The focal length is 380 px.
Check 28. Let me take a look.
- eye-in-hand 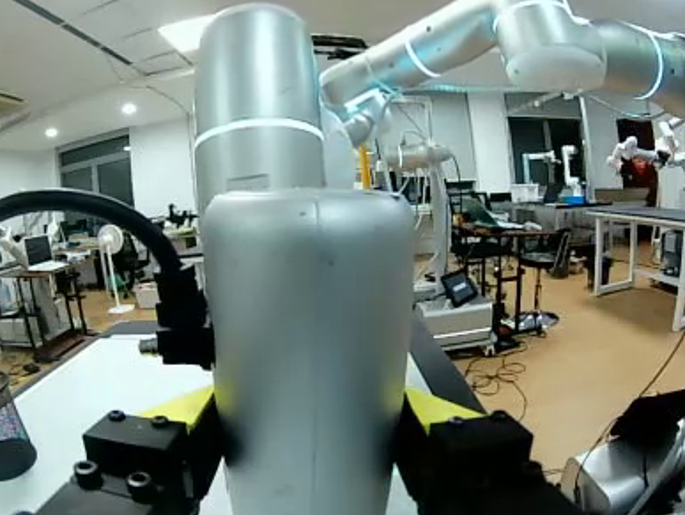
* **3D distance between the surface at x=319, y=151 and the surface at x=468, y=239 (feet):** 7.9
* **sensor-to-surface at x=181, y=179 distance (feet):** 16.7
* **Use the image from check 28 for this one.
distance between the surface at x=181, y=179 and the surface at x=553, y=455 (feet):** 17.9
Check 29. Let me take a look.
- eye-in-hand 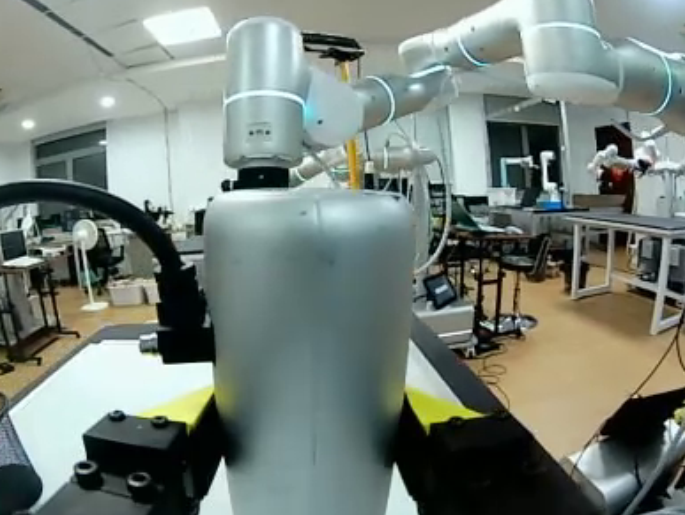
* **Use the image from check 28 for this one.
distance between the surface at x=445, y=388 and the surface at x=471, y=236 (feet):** 6.9
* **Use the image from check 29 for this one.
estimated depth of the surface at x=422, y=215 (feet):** 7.5
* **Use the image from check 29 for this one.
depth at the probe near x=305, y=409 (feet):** 0.3
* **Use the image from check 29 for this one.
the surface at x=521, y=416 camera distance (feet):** 4.8
